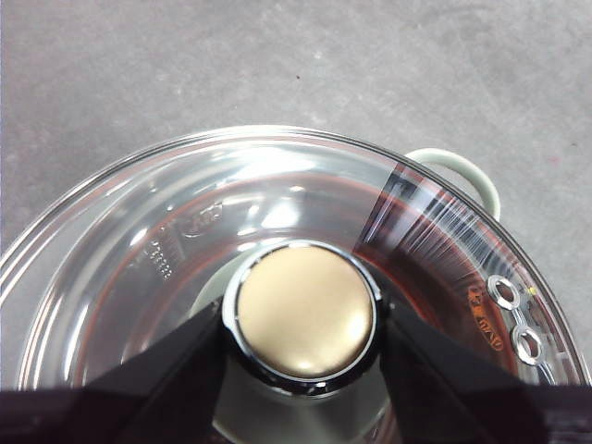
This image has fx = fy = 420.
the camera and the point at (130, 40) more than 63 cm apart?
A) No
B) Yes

A

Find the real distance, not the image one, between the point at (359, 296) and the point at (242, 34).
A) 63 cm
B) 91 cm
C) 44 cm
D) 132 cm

C

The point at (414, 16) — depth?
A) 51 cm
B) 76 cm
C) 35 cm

A

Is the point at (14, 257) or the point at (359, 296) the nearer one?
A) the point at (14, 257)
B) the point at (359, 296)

B

